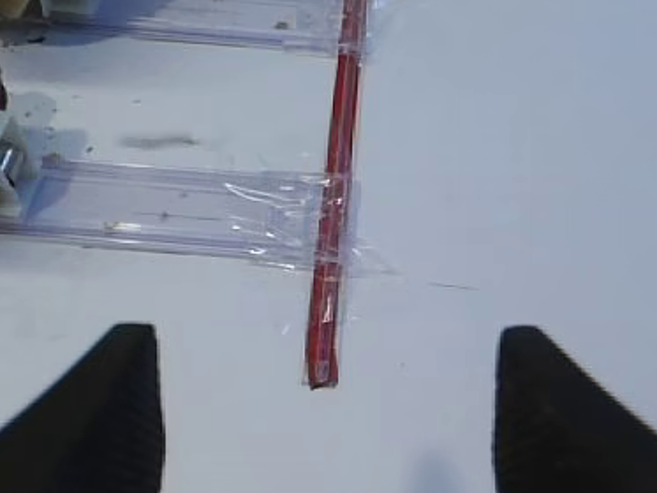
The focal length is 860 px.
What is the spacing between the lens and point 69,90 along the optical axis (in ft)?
1.196

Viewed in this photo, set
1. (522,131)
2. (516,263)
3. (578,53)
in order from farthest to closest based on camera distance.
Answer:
(578,53), (522,131), (516,263)

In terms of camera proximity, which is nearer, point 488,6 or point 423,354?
point 423,354

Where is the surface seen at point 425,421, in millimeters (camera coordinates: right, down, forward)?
(32, 58, 296)

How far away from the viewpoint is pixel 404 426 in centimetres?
29.5

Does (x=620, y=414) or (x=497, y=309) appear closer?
(x=620, y=414)

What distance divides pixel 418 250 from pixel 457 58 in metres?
0.101

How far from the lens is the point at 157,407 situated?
119 mm

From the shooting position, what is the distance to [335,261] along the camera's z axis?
1.068 feet

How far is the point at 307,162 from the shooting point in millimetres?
348

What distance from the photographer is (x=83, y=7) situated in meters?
0.376

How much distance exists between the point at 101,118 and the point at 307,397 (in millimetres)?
148

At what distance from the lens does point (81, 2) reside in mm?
374

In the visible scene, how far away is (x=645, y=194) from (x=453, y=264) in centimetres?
8.6

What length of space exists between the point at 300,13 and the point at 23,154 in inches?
5.60

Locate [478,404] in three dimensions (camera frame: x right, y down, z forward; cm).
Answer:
(5.1, 5.3, 29.9)

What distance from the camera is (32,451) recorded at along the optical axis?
8.6cm

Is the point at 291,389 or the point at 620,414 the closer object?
the point at 620,414

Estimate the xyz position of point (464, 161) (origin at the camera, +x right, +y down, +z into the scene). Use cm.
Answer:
(5.6, -3.5, 35.0)

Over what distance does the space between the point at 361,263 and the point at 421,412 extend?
60 millimetres

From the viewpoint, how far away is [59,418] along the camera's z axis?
0.303ft

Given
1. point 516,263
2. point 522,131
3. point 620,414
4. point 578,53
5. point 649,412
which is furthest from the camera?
point 578,53

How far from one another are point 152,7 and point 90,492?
0.333m
